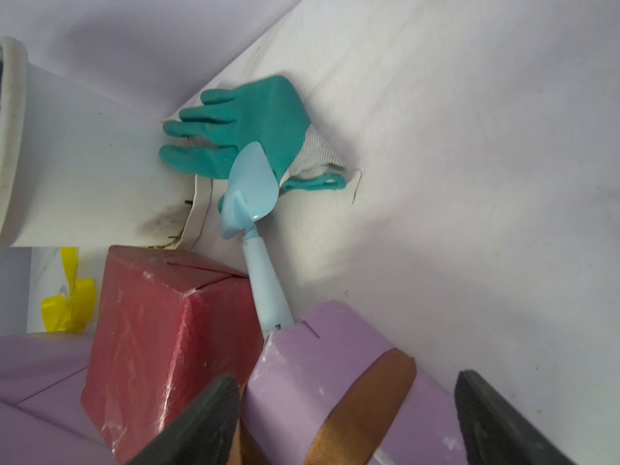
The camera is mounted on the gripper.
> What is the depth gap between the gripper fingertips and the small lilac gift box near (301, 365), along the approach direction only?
0.8 in
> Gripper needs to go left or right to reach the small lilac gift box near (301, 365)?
Left
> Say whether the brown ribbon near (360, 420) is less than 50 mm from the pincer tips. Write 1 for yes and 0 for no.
1
